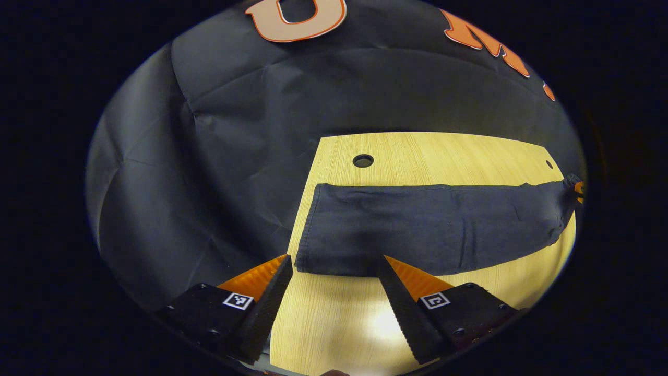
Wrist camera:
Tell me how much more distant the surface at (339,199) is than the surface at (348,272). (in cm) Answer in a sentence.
The difference in camera distance, the surface at (339,199) minus the surface at (348,272), is 10.8 centimeters.
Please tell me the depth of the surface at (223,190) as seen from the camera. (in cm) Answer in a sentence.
The camera is separated from the surface at (223,190) by 50.3 centimeters.
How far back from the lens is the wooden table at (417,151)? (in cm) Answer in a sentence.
The wooden table at (417,151) appears at a camera distance of 41.4 centimeters.
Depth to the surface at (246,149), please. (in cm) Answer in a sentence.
Along the camera's viewing axis, the surface at (246,149) is 49.9 centimeters out.
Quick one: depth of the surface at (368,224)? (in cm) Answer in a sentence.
The surface at (368,224) is at a depth of 29.7 centimeters.
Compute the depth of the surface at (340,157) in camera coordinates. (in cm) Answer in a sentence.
In camera coordinates, the surface at (340,157) has a depth of 45.8 centimeters.
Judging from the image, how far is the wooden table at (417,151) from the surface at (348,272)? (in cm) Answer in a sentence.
Measured point to point, the wooden table at (417,151) and the surface at (348,272) are 39.1 centimeters apart.
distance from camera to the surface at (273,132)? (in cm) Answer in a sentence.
The surface at (273,132) appears at a camera distance of 48.0 centimeters.
